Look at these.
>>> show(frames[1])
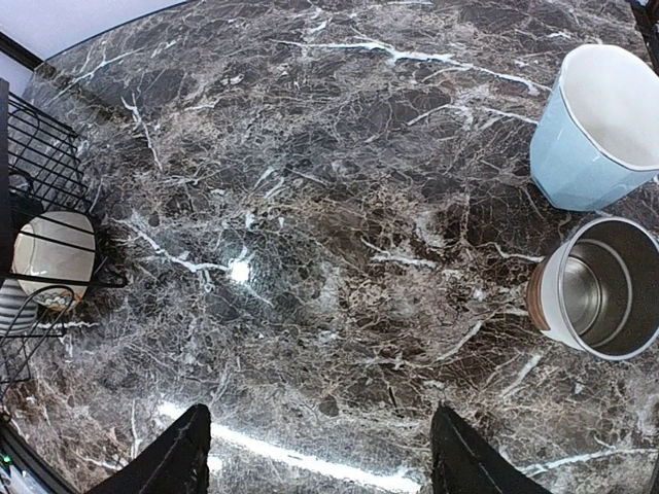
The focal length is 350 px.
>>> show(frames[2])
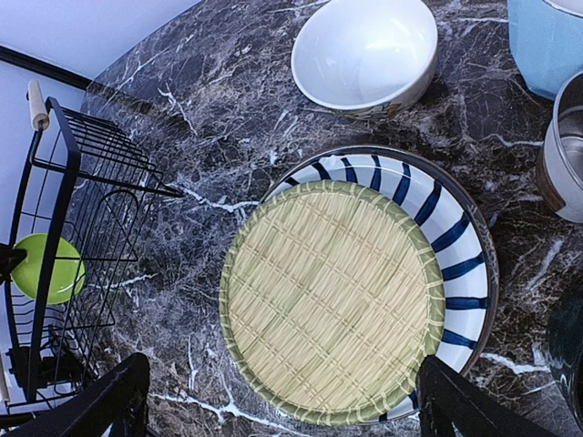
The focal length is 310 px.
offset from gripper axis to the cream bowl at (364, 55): Right by 71 mm, then up by 113 mm.
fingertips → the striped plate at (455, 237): 148 mm.
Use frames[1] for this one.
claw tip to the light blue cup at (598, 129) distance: 268 mm.
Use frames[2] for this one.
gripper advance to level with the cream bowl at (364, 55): 220 mm.
